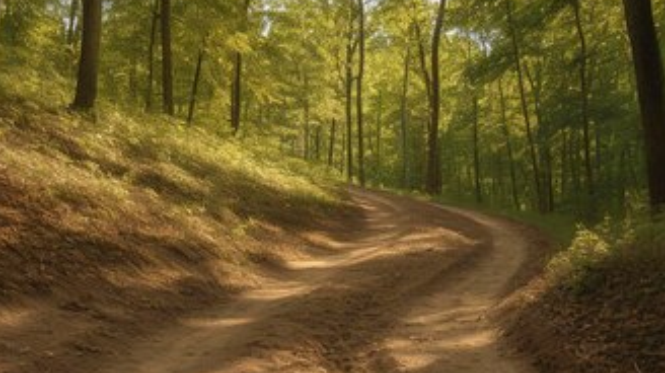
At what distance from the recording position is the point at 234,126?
30.6 m

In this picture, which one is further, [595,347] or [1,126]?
[1,126]

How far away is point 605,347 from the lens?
26.2ft

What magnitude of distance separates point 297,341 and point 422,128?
48000 millimetres

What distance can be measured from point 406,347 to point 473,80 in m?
17.4

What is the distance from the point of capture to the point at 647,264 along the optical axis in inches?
379

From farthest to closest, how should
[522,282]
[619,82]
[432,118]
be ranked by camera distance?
[619,82] > [432,118] > [522,282]

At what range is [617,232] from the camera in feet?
40.8

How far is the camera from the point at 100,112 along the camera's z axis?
61.1ft

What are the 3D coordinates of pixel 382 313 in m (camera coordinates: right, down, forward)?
(0.75, 1.98, 10.68)

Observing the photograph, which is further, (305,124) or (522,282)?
(305,124)

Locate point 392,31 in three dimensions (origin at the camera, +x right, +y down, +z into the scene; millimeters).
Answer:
(3380, -9027, 41261)

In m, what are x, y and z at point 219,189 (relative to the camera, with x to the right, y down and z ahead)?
(-2.99, 0.09, 17.89)

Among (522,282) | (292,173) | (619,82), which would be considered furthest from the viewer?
(619,82)

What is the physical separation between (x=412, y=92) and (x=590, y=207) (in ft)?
78.2

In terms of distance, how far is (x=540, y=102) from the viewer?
3350 cm

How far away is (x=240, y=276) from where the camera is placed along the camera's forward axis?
12787 mm

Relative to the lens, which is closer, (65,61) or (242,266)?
(242,266)

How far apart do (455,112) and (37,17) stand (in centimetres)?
2877

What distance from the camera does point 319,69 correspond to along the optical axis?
133ft

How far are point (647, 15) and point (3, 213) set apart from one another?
11.0m

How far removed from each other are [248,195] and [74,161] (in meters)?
5.96

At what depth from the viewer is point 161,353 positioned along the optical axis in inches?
320
